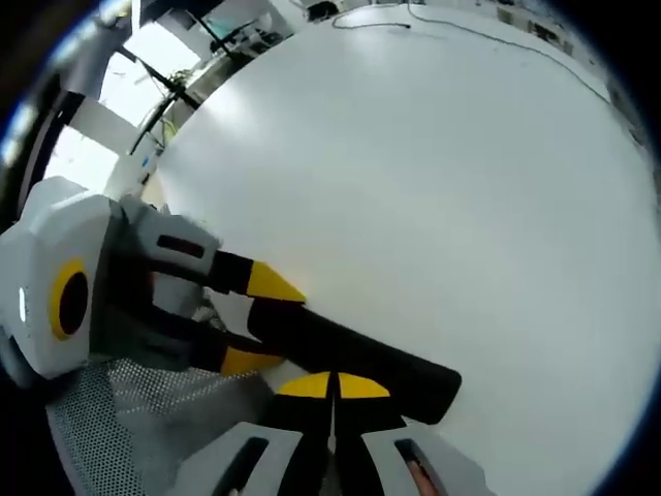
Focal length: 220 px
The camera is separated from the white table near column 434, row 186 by 141 millimetres.
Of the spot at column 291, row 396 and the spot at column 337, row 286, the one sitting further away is the spot at column 337, row 286.
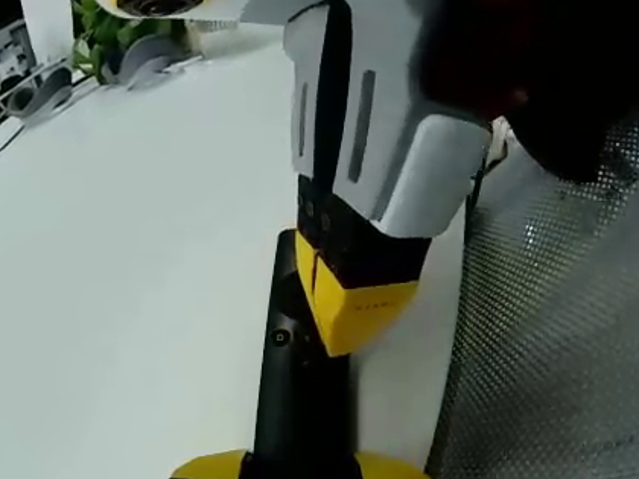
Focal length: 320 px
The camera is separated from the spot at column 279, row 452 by 101 millimetres.
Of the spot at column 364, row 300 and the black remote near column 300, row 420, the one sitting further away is the black remote near column 300, row 420.
